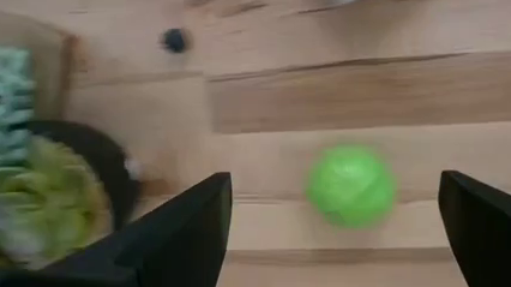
1. how wide the round green ball at (350,186) is?
[A] 0.5 cm
[B] 5.2 cm
[C] 1.2 cm
[D] 2.5 cm
[B]
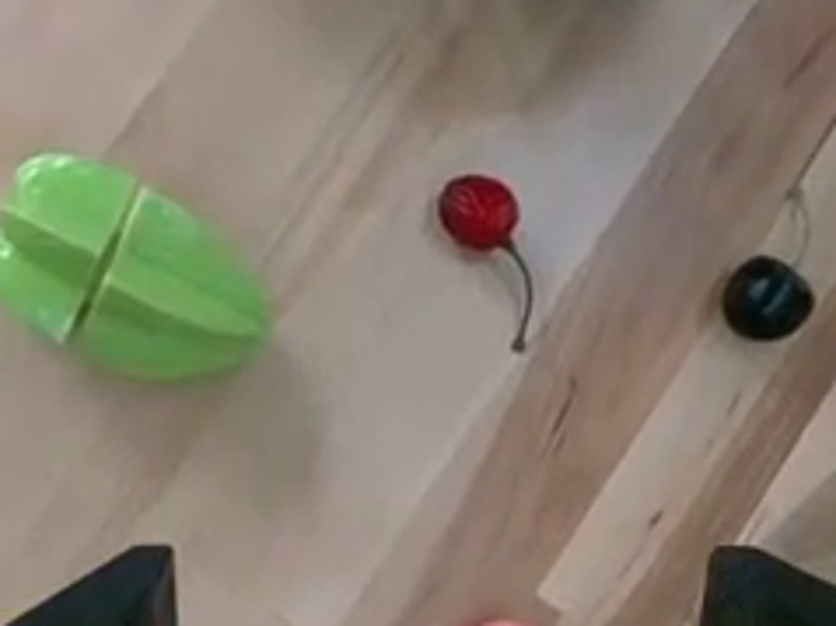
2. how wide the dark ball at (764,295) is?
[A] 8.5 cm
[B] 4.7 cm
[C] 2.6 cm
[C]
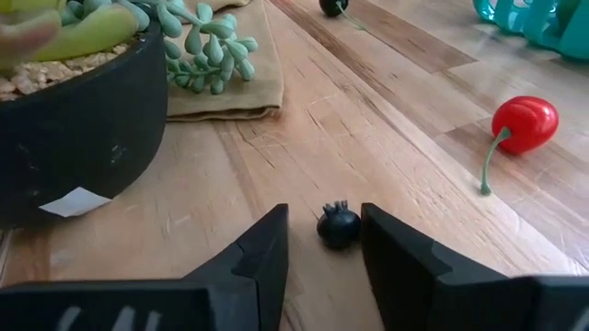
3. how wide the tiny dark berry at (338,225) is?
[A] 10.3 cm
[B] 2.8 cm
[C] 1.5 cm
[D] 5.4 cm
[C]
